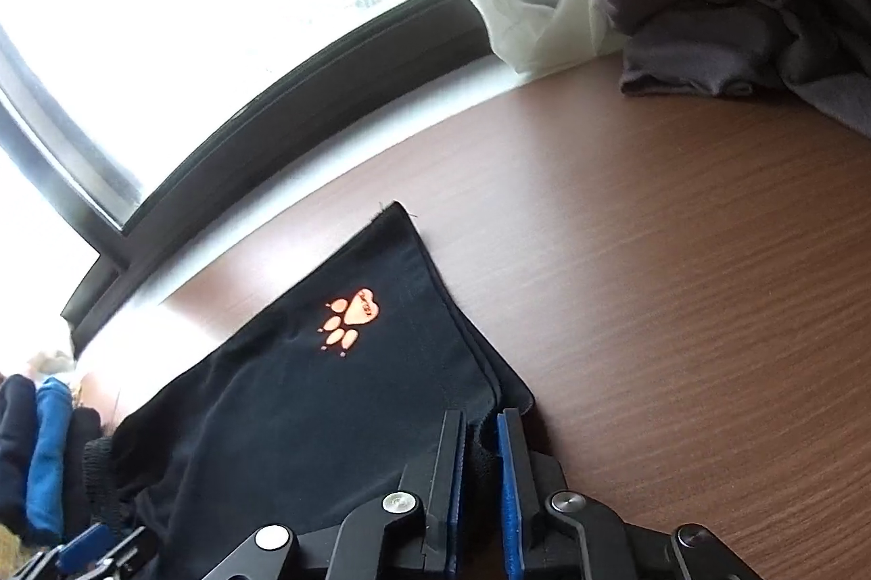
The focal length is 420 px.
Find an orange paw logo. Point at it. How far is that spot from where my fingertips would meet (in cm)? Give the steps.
Where the fingertips would meet: at (482, 418), depth ≈ 12.9 cm
Orange paw logo: at (356, 311), depth ≈ 23.0 cm
Forward = object depth - fingertip depth = 23.0 - 12.9 = 10.1 cm
Right of the fingertips ≈ -7.1 cm
Down from the fingertips ≈ -3.2 cm
Total distance = sqrt(forward^2 + right^2 + down^2) = sqrt(10.1^2 + (-7.1)^2 + (-3.2)^2) = 12.8 cm
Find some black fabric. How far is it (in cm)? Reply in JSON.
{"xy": [288, 430], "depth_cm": 19.8}
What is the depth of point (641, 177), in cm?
20.9
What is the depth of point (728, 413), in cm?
13.0
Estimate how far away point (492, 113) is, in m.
0.32
